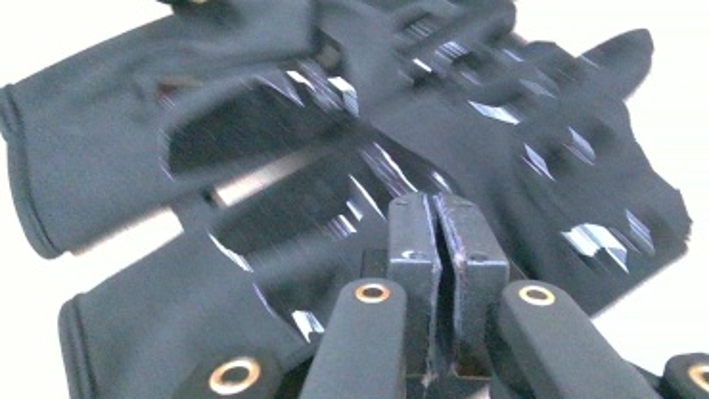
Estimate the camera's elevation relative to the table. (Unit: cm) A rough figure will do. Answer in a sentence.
It's 13 cm up.
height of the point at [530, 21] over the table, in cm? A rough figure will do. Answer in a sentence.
Its height is 0 cm.
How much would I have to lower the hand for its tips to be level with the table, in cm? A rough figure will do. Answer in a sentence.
The tips are 3 cm up.
